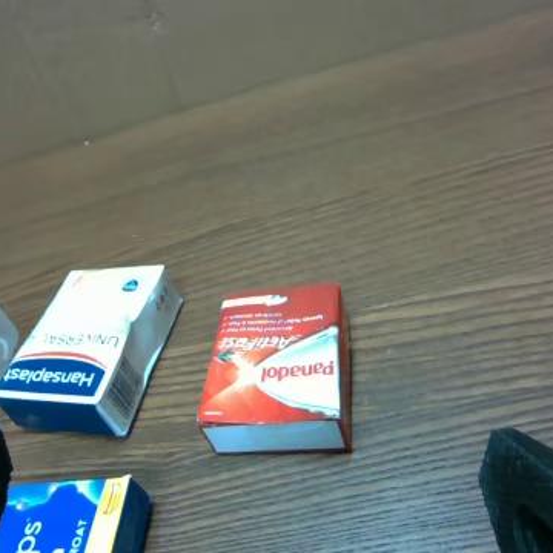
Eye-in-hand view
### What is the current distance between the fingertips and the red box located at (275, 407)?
The red box located at (275, 407) is 145 millimeters away.

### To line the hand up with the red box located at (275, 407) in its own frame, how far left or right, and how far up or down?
To line the gripper up with the red box located at (275, 407) in its own frame, it should move 17 millimeters right and 84 millimeters down.

